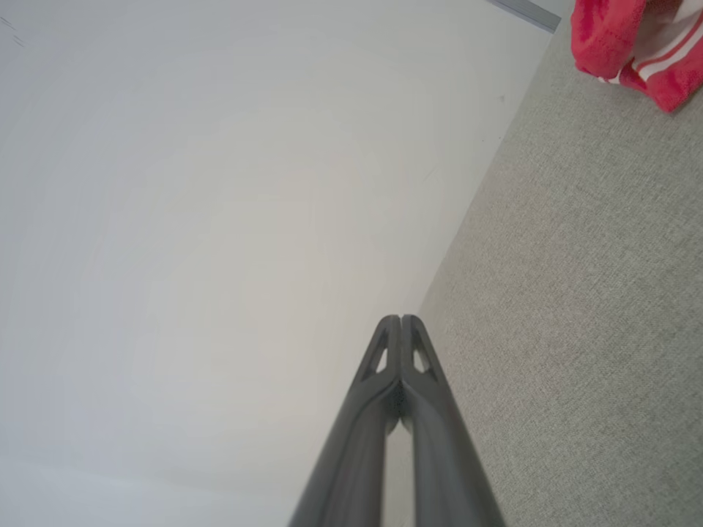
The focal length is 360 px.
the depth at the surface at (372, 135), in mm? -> It's about 561 mm away.
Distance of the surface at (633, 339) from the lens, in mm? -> 148 mm.
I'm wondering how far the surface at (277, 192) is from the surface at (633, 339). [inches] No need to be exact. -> About 21 in, straight-line.
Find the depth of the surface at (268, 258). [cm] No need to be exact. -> It's about 65 cm away.
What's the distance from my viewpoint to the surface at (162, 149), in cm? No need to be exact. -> I'd estimate 57 cm.
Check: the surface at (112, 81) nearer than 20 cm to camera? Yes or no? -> No
